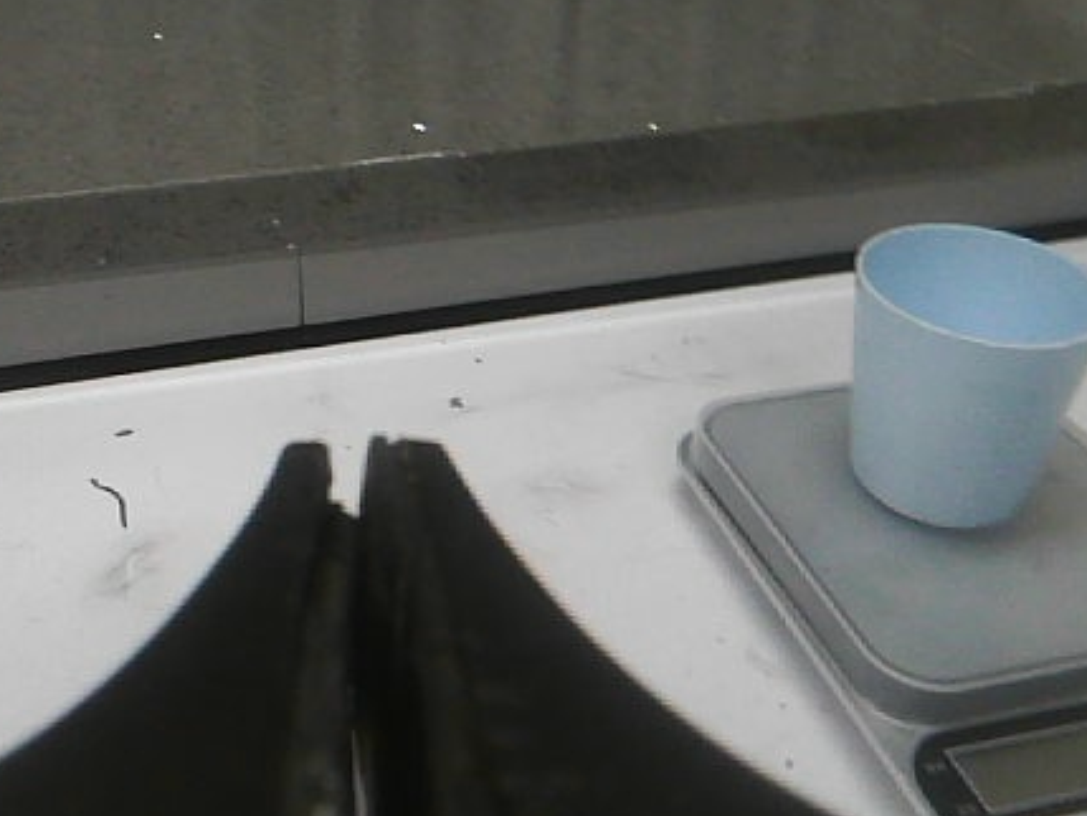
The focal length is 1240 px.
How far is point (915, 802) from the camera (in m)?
0.35
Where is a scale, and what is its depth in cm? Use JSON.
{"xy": [979, 612], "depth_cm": 39.2}
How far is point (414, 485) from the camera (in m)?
0.10
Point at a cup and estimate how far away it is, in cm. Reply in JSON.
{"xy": [966, 371], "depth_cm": 38.4}
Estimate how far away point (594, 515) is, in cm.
48.8
